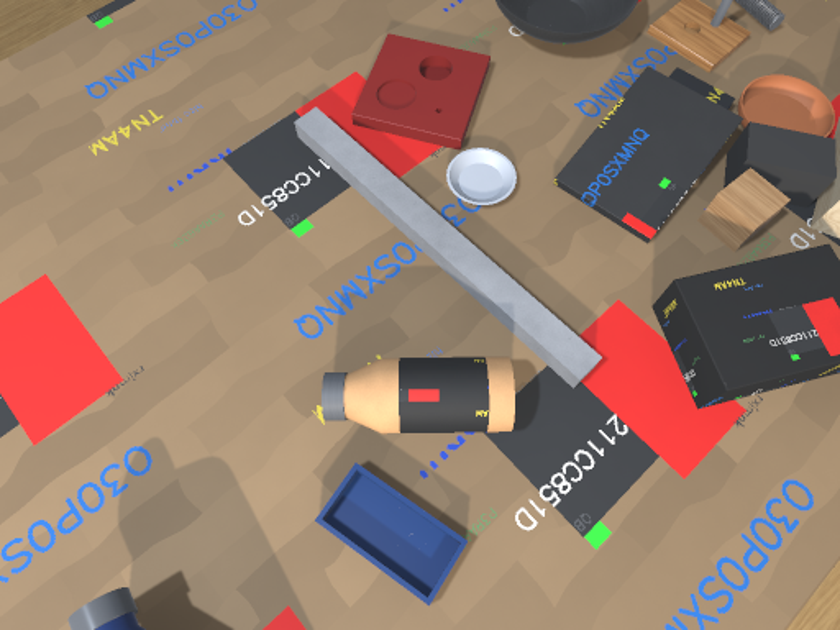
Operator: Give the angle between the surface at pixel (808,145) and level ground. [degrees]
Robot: 0
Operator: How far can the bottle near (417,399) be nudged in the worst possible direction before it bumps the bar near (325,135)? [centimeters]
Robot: 2.6
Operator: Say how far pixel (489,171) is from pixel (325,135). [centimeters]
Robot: 13.0
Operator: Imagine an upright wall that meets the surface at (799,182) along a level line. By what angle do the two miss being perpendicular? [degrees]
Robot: 90
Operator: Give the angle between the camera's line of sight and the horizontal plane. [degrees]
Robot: 66
